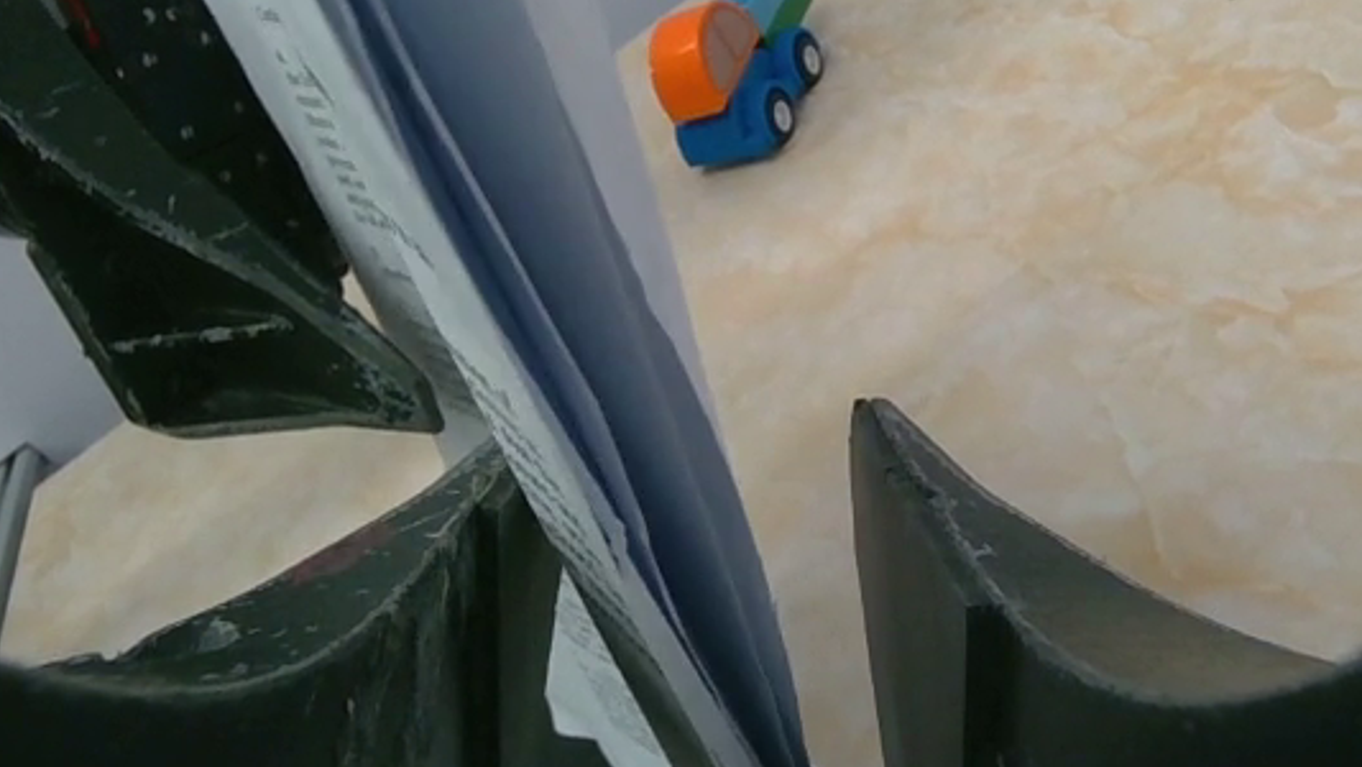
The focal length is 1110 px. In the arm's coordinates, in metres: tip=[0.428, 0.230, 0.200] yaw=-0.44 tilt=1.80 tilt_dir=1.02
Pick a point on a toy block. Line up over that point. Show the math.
Toy block: pixel (734, 62)
Going straight down, the gripper lands: below the picture
Gap right in the picture ≈ -0.054 m
Gap up in the picture ≈ 0.398 m
Picture right, in the arm's axes = (cos(yaw), sin(yaw)) = (cos(-0.44), sin(-0.44)) = (0.905, -0.426)
Picture up, in the arm's axes = (-sin(yaw), cos(yaw)) = (0.426, 0.905)
Move = gap right · picture right + gap up · picture up = -0.054 · (0.905, -0.426) + 0.398 · (0.426, 0.905) = (0.121, 0.383) m
Goal = tip + move = (0.428, 0.230) + (0.121, 0.383) = (0.549, 0.613) m
Distance to move = √(0.121² + 0.383²) = 0.402 m
Already lined up (within 0.02 m)? 0.402 ≥ 0.02, so no
